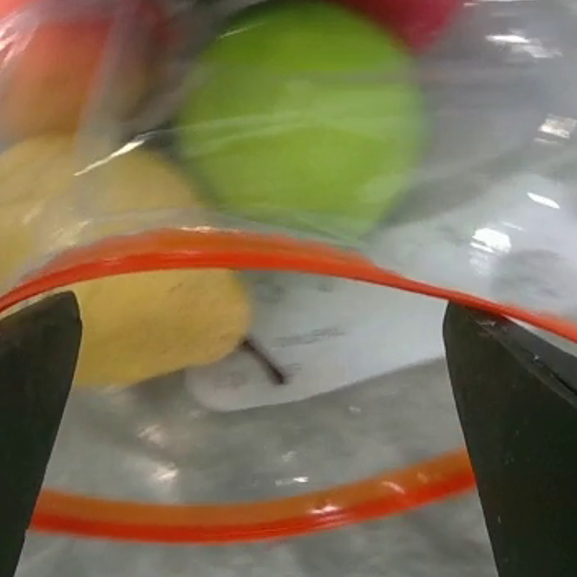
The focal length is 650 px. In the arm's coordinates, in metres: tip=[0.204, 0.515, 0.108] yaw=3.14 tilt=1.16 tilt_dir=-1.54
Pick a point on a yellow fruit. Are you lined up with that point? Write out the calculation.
Yellow fruit: pixel (149, 323)
Where the gripper would land if lowered straight down: (290, 352)
Offset right in the image ~ -0.040 m
Offset up in the image ~ 0.005 m
Image right, in the arm's axes = (cos(yaw), sin(yaw)) = (cos(3.14), sin(3.14)) = (-1.000, 0.002)
Image up, in the arm's axes = (-sin(yaw), cos(yaw)) = (-0.002, -1.000)
Move = offset right * image right + offset up * image up = -0.040 * (-1.000, 0.002) + 0.005 * (-0.002, -1.000) = (0.040, -0.005) m
New position = tip + move = (0.204, 0.515) + (0.040, -0.005) = (0.244, 0.510) m
Length of the move = sqrt(0.040**2 + (-0.005)**2) = 0.040 m
Lined up (within 0.02 m)? 0.040 >= 0.02, so no
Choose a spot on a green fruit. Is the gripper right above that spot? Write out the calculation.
Green fruit: pixel (304, 112)
Where the gripper would land if lowered straight down: (290, 352)
Offset right in the image ~ 0.009 m
Offset up in the image ~ 0.070 m
Image right, in the arm's axes = (cos(yaw), sin(yaw)) = (cos(3.14), sin(3.14)) = (-1.000, 0.002)
Image up, in the arm's axes = (-sin(yaw), cos(yaw)) = (-0.002, -1.000)
Move = offset right * image right + offset up * image up = 0.009 * (-1.000, 0.002) + 0.070 * (-0.002, -1.000) = (-0.009, -0.070) m
New position = tip + move = (0.204, 0.515) + (-0.009, -0.070) = (0.195, 0.445) m
Length of the move = sqrt((-0.009)**2 + (-0.070)**2) = 0.071 m
Lined up (within 0.02 m)? 0.071 >= 0.02, so no
